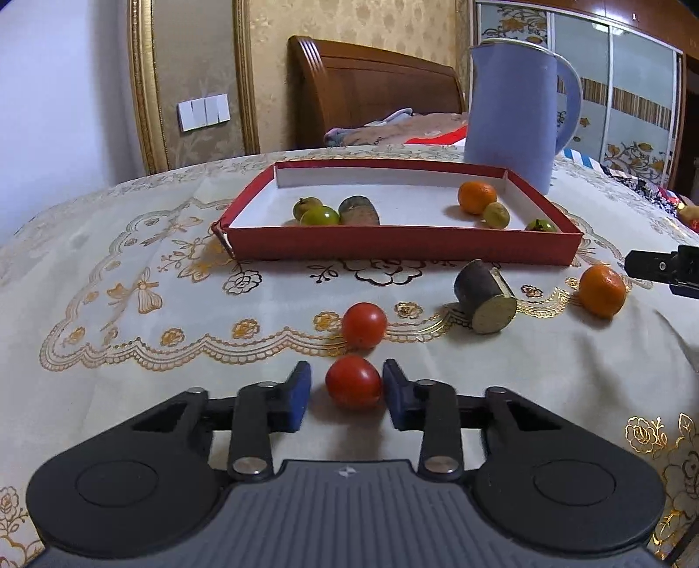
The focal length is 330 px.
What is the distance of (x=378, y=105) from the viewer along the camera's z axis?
4.635 ft

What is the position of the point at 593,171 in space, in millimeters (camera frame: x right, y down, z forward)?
(634, -309, 623)

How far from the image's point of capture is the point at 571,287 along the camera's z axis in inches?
9.28

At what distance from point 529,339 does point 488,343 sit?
0.032 meters

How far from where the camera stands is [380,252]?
26.2cm

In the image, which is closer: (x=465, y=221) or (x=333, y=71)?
(x=465, y=221)

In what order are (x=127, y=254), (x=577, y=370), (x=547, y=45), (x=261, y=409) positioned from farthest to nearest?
(x=547, y=45) → (x=127, y=254) → (x=577, y=370) → (x=261, y=409)

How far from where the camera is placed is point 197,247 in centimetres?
29.5

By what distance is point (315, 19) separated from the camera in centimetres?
102.5

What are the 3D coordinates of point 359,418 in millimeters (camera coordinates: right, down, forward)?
(6, 63, 153)

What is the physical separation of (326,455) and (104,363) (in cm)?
16.2

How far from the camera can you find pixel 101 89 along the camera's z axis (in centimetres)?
58.2

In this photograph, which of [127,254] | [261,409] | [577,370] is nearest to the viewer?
[261,409]

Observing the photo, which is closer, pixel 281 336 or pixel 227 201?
pixel 281 336

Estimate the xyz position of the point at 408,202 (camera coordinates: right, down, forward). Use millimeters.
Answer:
(70, -101, 362)

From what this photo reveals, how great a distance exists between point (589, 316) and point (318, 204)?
264mm

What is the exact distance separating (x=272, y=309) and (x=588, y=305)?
0.241m

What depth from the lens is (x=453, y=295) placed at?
0.753 feet

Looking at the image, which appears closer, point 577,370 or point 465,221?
point 577,370

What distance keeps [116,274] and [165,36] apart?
816mm

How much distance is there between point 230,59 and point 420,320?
41.21 inches

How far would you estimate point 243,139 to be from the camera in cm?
98.0

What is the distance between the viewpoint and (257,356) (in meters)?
0.187
